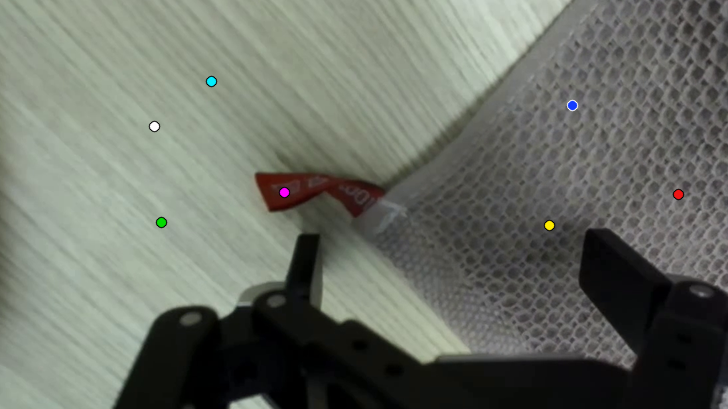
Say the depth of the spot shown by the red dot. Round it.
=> roughly 17 cm
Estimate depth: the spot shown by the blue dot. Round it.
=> roughly 15 cm
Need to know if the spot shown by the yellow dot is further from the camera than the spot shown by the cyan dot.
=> yes
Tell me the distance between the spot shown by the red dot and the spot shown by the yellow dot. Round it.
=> roughly 5 cm
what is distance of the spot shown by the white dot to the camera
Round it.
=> roughly 15 cm
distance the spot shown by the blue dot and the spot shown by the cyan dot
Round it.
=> roughly 11 cm
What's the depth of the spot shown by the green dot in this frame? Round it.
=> roughly 16 cm
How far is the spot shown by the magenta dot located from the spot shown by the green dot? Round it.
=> roughly 5 cm
